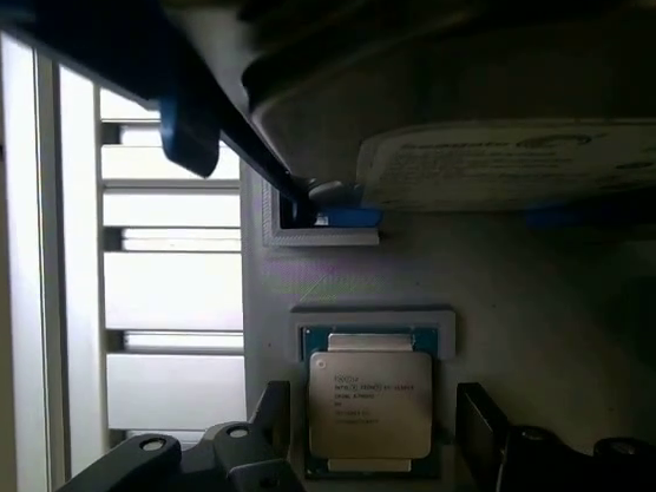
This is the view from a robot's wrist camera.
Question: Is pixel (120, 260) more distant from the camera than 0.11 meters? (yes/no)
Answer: Yes.

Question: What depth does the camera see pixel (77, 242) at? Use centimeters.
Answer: Around 18 centimeters.

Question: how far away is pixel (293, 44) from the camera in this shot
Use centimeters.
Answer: Around 3 centimeters.

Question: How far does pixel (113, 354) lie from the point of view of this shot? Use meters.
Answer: Around 0.18 meters.

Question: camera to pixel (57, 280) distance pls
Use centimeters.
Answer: Around 18 centimeters.

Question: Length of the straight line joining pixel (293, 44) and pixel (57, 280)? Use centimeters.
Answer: Around 18 centimeters.

